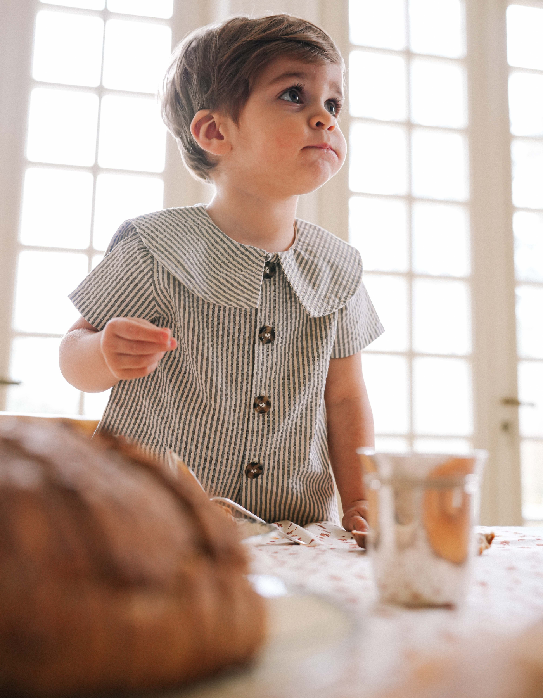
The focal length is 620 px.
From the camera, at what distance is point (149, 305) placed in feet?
2.68

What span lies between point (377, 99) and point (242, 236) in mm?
1650

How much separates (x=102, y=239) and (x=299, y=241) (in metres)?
1.29

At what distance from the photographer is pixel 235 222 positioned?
0.96 meters

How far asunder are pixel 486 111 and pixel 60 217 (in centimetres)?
165

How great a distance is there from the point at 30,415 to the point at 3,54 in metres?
1.31

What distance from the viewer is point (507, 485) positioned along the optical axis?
2.21 metres

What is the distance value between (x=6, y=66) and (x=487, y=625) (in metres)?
2.30

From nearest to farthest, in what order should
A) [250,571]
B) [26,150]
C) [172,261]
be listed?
[250,571]
[172,261]
[26,150]

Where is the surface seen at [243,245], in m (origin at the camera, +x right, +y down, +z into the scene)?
(-0.04, -0.15, 0.87)

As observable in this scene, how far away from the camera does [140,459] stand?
0.21 metres

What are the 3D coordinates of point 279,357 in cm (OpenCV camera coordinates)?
(1, 1, 84)

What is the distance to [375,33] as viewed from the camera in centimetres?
234

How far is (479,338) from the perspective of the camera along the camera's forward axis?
89.4 inches

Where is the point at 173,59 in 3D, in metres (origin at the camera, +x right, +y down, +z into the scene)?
(-0.18, -0.53, 1.12)

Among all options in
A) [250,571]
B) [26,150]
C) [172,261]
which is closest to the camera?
[250,571]

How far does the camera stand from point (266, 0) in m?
2.08

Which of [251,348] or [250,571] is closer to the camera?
[250,571]

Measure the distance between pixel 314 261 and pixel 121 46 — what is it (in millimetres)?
1650

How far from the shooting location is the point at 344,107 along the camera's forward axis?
7.39ft

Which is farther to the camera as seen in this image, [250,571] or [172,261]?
[172,261]

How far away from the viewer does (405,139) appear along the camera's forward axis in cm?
234

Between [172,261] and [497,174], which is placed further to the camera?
[497,174]
